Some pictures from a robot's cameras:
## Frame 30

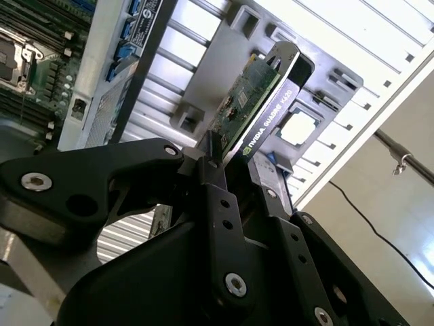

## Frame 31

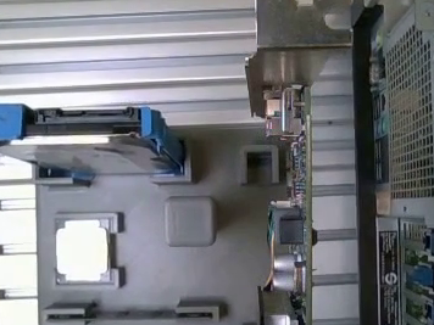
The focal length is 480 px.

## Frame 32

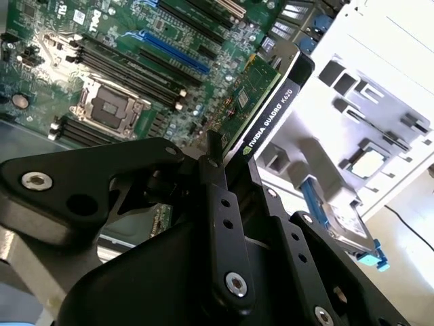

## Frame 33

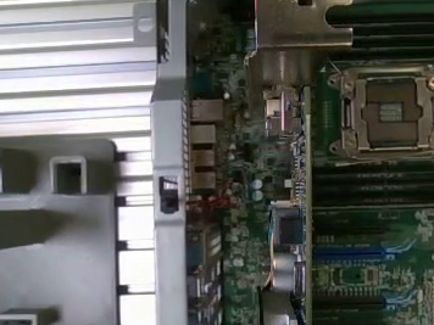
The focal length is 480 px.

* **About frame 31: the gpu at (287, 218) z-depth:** 17 centimetres
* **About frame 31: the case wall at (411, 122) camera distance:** 31 centimetres
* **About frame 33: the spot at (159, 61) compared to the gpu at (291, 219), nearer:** The gpu at (291, 219)
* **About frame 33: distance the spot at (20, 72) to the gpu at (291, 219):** 36 centimetres
